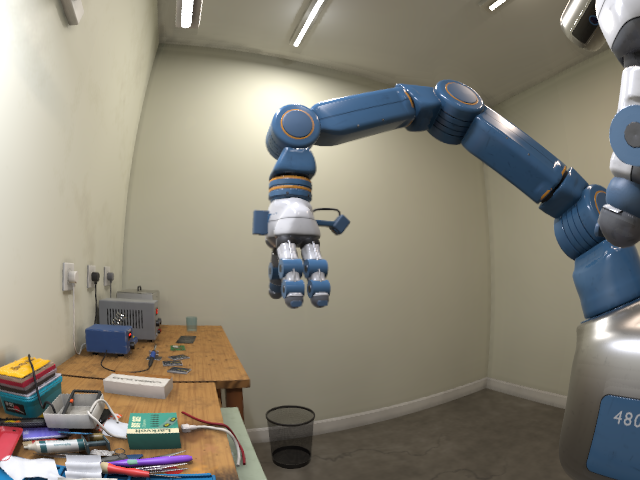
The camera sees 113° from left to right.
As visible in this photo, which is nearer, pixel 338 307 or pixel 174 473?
pixel 174 473

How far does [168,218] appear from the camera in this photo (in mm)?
1634

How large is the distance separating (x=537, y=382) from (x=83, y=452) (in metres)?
2.70

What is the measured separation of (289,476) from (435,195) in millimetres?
2108

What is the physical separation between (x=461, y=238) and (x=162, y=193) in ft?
7.07

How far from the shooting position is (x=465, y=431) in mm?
1665

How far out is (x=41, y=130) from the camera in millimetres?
530

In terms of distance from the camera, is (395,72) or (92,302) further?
(395,72)

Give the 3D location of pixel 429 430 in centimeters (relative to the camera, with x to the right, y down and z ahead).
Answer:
(70.7, 123.0, 175.6)

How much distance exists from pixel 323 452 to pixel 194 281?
121.0 centimetres

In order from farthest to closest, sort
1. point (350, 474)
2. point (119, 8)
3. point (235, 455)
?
1. point (350, 474)
2. point (119, 8)
3. point (235, 455)

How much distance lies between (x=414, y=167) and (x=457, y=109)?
6.257 feet

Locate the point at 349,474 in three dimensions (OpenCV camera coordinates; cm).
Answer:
(14.9, 118.1, 132.8)

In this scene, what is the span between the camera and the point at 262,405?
5.605 ft

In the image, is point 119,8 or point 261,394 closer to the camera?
point 119,8

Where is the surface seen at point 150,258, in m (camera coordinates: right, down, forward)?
(-0.912, 0.100, 1.576)

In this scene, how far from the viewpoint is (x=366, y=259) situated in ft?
6.75

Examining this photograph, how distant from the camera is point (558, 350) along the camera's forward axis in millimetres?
1803

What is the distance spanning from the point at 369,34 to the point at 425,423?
8.423 ft

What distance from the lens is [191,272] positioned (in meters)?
1.65

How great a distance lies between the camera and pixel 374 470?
53.27 inches

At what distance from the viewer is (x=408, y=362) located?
6.909ft

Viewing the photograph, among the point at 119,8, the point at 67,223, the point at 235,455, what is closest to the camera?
the point at 235,455
